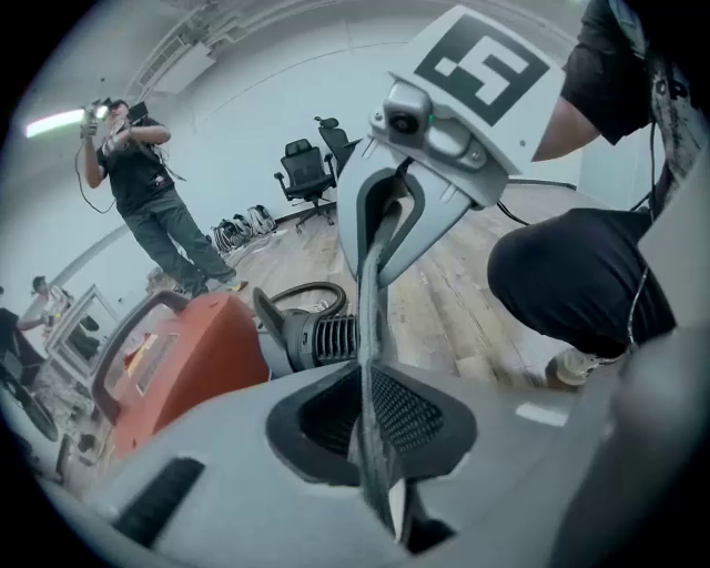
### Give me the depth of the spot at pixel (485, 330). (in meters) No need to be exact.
0.47

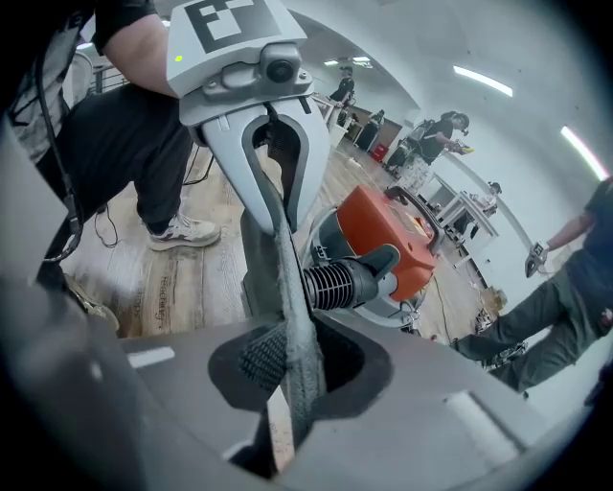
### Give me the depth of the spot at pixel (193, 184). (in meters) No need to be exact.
0.65

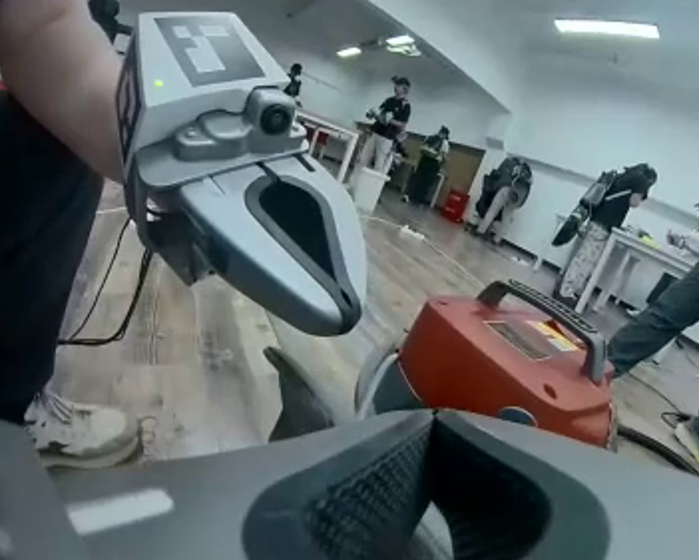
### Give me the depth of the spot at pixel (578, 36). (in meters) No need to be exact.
2.47

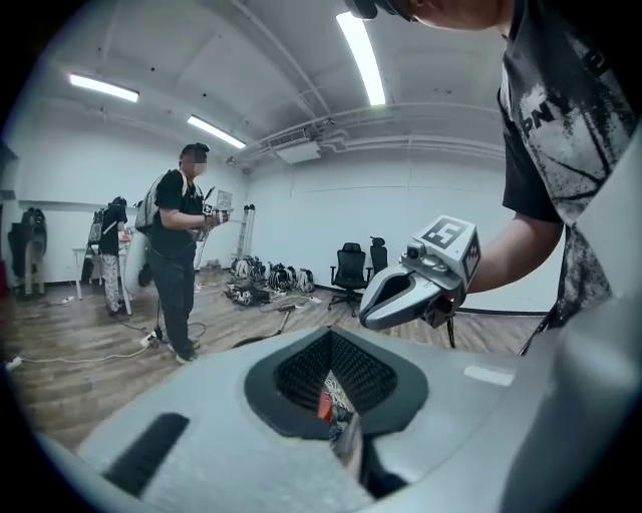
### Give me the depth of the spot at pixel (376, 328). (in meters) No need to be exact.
0.17

